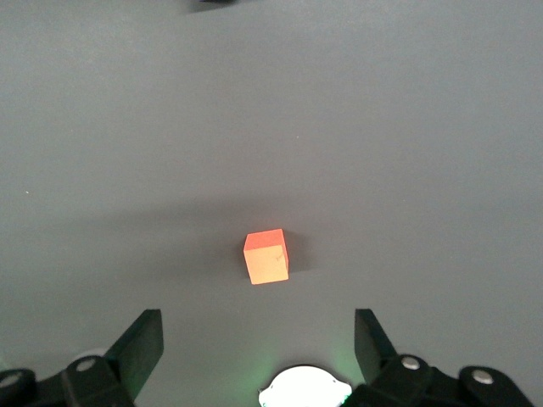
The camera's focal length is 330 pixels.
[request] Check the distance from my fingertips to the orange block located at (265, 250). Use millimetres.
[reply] About 342 mm from the orange block located at (265, 250).
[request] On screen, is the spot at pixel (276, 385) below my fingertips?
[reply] Yes.
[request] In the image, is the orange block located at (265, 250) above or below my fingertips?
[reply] The orange block located at (265, 250) appears above the fingertips in the image.
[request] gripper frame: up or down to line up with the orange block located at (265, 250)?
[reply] In the gripper's frame, pointing straight at the orange block located at (265, 250) requires the gripper to move down.
